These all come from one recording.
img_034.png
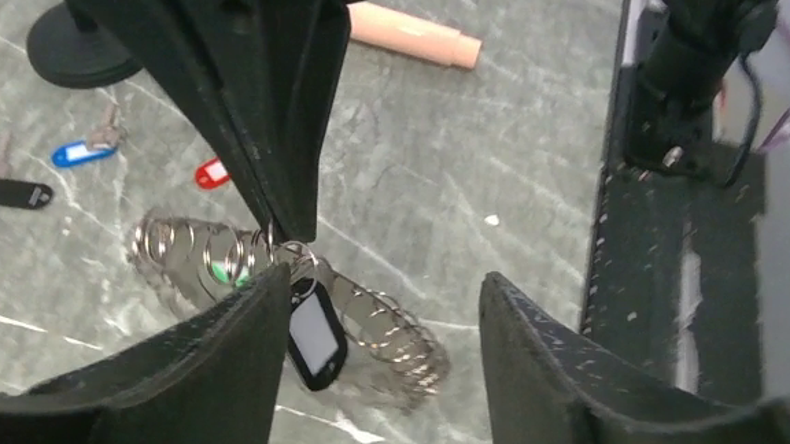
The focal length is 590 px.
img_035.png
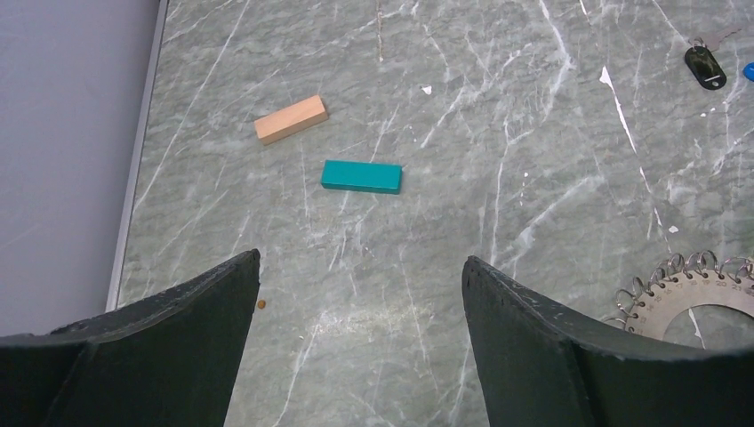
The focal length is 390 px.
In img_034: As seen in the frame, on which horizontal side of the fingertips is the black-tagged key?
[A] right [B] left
B
